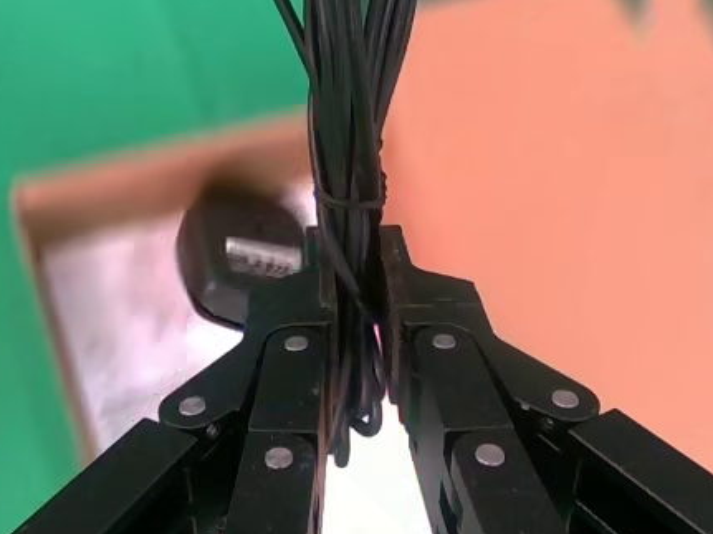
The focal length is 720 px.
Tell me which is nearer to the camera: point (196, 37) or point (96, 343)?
point (96, 343)

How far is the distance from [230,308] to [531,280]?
5.74 inches

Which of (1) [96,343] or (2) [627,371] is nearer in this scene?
(1) [96,343]

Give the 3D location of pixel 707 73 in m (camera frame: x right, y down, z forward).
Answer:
(0.211, -0.117, 0.444)

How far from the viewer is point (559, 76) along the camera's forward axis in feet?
1.296

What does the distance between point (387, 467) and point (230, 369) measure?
25.9 centimetres

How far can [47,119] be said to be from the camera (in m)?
0.333

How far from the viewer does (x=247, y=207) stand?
1.084ft

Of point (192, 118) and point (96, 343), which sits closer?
point (96, 343)

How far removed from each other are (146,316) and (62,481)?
0.257ft

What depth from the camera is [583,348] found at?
0.359 metres

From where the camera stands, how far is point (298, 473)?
0.287ft

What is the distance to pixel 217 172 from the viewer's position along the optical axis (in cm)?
33.7

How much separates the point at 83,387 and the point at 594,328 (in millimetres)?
243

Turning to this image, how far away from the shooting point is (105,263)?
0.322 meters

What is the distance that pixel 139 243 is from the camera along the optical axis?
0.331m

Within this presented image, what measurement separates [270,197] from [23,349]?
0.135 meters

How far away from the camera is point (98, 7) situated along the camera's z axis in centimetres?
35.8

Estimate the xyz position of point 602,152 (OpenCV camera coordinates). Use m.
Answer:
(0.132, -0.062, 0.395)

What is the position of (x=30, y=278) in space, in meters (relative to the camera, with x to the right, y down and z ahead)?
(-0.145, 0.005, 0.312)

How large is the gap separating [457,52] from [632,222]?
13.0 cm
